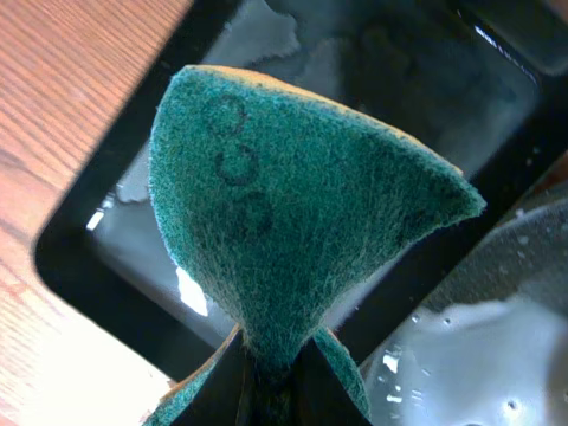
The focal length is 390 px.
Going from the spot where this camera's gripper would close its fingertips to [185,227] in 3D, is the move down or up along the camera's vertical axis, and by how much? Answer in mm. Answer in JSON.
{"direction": "up", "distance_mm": 31}

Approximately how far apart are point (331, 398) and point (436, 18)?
22.1 cm

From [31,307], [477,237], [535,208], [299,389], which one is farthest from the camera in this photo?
[31,307]

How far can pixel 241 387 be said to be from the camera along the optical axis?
0.218 feet

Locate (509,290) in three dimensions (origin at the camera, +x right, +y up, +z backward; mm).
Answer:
(140, -48, -241)

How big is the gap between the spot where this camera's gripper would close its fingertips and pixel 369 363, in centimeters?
17.9

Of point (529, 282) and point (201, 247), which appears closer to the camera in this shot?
point (201, 247)

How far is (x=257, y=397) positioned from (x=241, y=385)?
1.4cm

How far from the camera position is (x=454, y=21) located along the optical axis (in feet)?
0.706

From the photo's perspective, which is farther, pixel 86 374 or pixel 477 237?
pixel 86 374

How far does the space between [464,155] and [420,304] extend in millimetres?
92

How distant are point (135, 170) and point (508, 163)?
0.718 ft

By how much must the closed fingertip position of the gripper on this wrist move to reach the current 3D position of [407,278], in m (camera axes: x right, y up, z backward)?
(0.077, -0.005, -0.136)

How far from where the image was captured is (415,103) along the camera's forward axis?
0.736ft

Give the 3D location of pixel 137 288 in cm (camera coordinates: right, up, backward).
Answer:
(-9.7, -5.0, -25.1)

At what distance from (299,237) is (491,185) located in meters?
0.190

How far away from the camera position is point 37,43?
22.5cm

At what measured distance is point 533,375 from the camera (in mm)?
251

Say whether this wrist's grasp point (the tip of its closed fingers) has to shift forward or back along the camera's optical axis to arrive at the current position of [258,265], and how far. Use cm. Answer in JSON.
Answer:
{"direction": "back", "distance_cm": 2.3}

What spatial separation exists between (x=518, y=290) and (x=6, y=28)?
0.350 metres

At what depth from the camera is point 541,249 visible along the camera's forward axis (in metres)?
0.235

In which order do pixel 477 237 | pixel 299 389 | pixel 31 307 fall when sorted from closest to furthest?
pixel 299 389, pixel 477 237, pixel 31 307

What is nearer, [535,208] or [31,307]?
[535,208]

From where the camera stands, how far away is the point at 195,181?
0.236 feet

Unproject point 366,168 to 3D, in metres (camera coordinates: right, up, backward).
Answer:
(0.015, 0.008, -0.070)

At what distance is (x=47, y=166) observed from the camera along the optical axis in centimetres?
23.8

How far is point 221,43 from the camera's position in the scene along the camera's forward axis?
22.0cm
